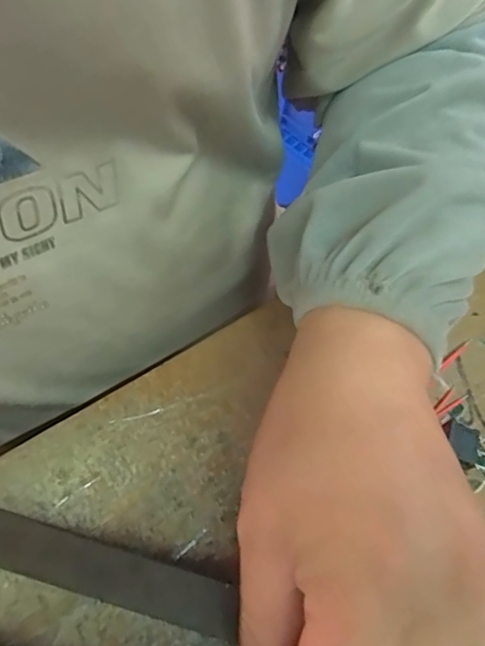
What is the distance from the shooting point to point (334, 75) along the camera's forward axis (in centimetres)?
25.2

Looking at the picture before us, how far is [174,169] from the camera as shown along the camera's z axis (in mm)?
238

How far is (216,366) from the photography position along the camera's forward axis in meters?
0.271

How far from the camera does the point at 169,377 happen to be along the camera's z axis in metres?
0.266

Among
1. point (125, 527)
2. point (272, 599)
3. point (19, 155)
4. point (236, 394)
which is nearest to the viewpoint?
point (272, 599)

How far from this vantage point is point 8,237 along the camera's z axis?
22.2 centimetres

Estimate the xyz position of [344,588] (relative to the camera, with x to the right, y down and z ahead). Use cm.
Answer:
(2.7, 6.9, 13.3)

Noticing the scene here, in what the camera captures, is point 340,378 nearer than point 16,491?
Yes

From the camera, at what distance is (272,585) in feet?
0.535

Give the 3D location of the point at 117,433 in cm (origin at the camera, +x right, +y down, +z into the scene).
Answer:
(-6.0, 5.4, 25.1)

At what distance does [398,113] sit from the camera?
0.752 feet

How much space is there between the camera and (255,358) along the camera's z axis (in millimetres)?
275

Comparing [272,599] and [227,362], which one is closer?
[272,599]

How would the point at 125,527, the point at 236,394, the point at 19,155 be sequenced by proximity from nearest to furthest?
the point at 19,155 → the point at 125,527 → the point at 236,394

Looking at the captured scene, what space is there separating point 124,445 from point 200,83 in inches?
6.55

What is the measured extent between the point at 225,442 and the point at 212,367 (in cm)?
4.1

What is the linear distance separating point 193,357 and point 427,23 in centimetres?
20.0

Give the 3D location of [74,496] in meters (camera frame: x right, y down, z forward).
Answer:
(-0.076, 0.079, 0.236)

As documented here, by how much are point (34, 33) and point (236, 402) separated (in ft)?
0.587

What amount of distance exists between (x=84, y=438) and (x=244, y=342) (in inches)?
3.71

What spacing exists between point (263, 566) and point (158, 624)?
78 mm

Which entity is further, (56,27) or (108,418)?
(108,418)

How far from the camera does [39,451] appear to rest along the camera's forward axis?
9.58 inches
